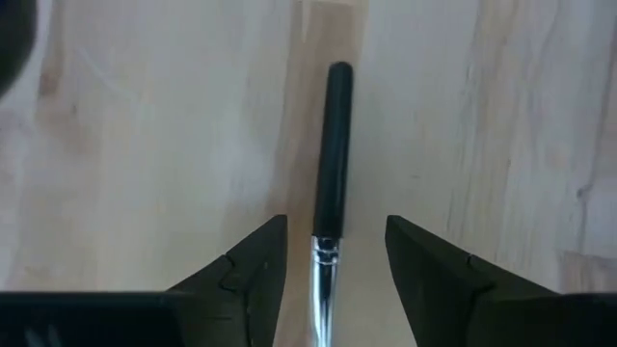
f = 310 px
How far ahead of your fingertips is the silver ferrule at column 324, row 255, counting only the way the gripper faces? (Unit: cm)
0.8 centimetres ahead.
